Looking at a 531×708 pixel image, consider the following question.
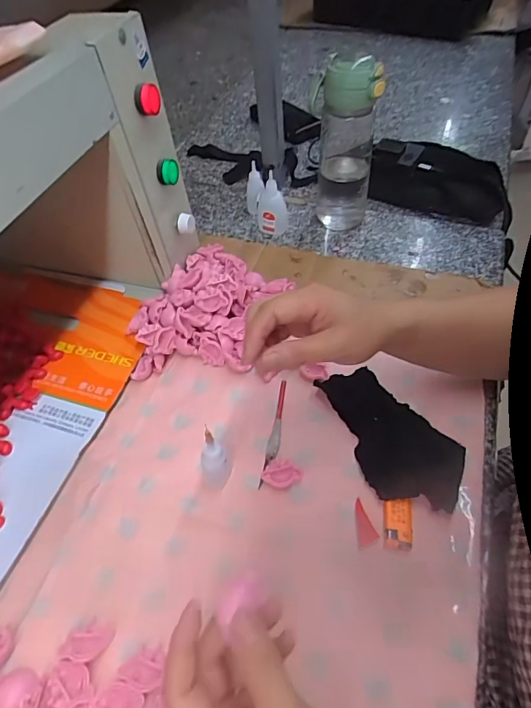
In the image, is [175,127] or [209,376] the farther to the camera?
[175,127]

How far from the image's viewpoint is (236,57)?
0.999 meters

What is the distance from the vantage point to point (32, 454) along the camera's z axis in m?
0.428

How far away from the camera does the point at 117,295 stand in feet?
1.831

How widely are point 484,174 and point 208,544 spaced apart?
65.0 cm

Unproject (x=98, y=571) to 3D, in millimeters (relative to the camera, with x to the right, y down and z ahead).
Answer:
(-143, 186, 366)

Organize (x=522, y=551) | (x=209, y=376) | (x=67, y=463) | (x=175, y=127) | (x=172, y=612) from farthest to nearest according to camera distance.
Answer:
(x=175, y=127), (x=209, y=376), (x=67, y=463), (x=172, y=612), (x=522, y=551)

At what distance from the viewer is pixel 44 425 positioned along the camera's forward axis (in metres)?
0.447

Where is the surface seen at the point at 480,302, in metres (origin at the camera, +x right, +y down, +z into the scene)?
(0.190, -0.045, 0.377)

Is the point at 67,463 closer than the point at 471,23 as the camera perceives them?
Yes

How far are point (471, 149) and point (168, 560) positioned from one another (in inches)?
29.96

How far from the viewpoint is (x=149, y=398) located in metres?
0.467

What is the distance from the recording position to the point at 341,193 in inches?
25.75

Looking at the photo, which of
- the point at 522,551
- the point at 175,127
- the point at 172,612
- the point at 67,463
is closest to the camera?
the point at 522,551

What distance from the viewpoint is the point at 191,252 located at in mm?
591

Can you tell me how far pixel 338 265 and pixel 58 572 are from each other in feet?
1.526

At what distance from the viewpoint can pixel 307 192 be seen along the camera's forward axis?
697mm

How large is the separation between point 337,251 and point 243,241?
0.452ft

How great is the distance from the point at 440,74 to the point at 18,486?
1031 millimetres

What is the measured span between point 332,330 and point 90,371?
0.309 m

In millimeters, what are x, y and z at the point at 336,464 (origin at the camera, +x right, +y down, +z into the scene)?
(68, 106, 410)

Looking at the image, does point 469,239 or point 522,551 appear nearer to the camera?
point 522,551

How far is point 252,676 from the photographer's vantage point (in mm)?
211
